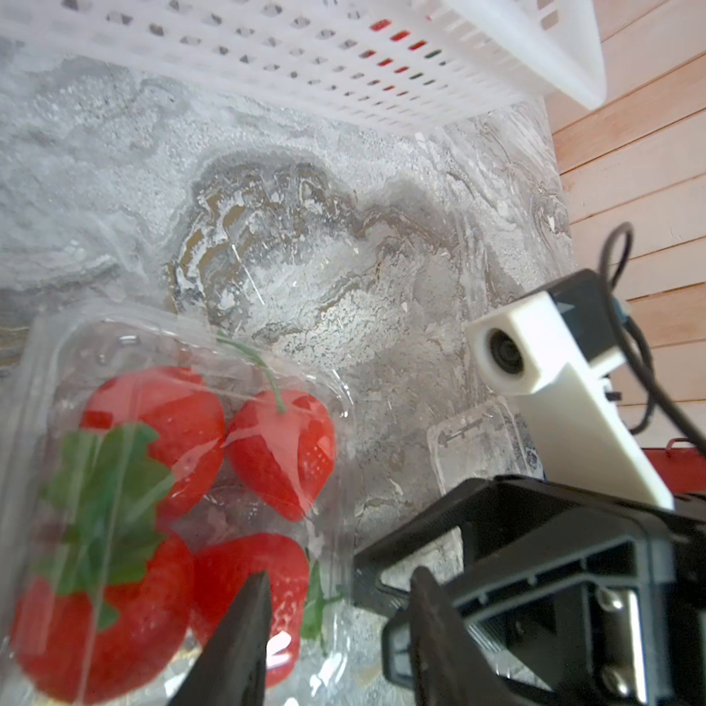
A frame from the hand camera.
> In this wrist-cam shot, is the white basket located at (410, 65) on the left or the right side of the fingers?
It's right for the white basket located at (410, 65).
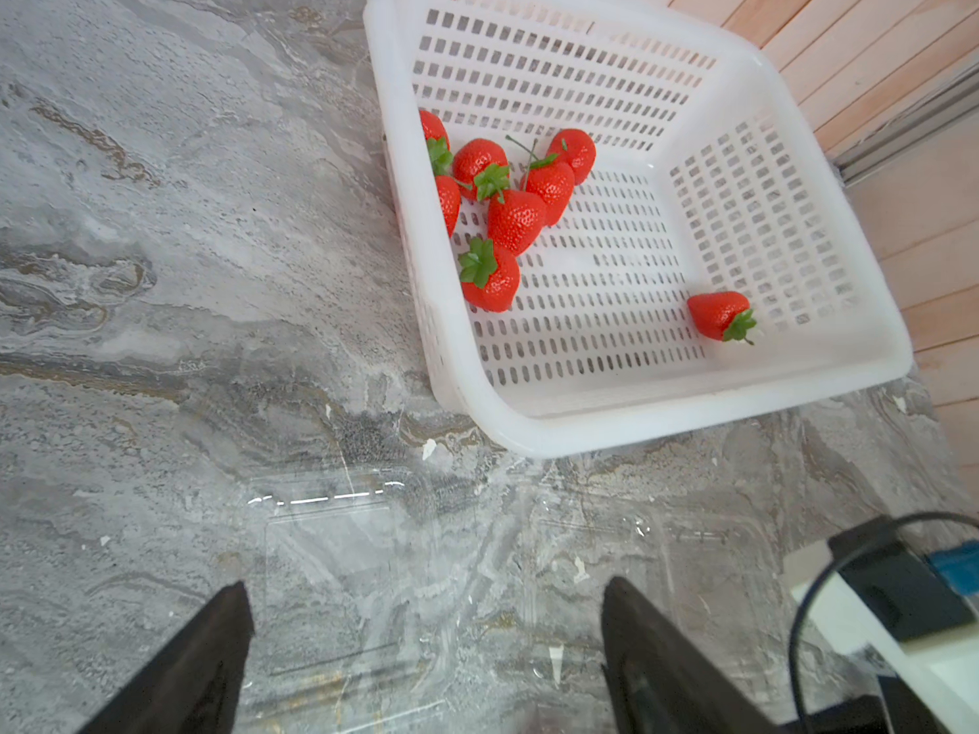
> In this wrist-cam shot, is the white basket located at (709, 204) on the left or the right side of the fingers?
It's right for the white basket located at (709, 204).
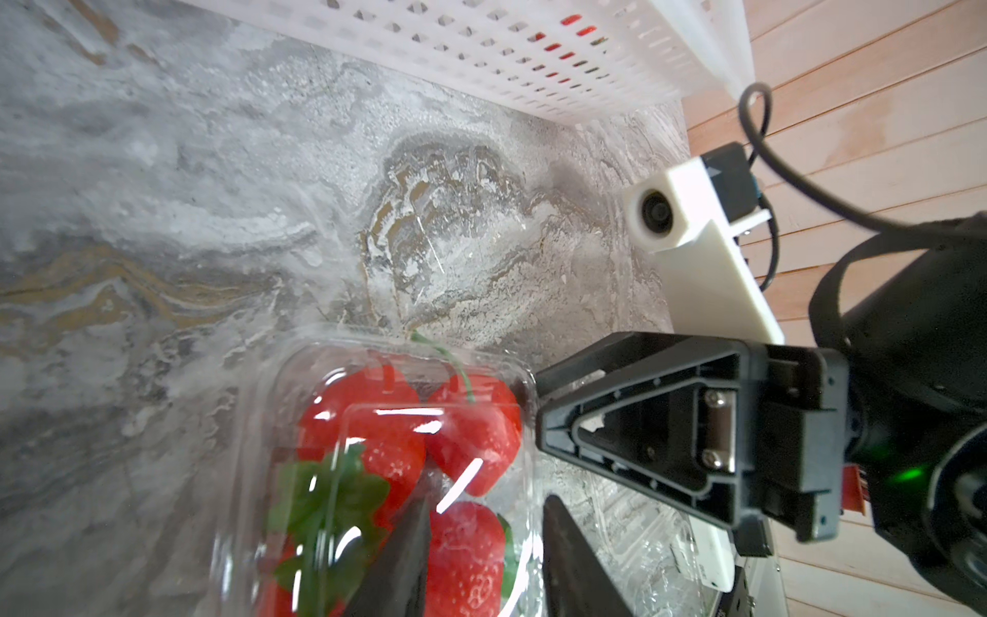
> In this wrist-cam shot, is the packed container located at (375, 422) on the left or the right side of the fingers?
It's left for the packed container located at (375, 422).
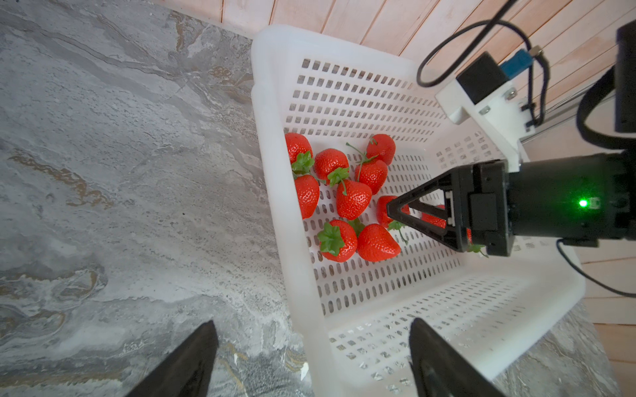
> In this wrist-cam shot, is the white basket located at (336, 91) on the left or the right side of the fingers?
It's right for the white basket located at (336, 91).
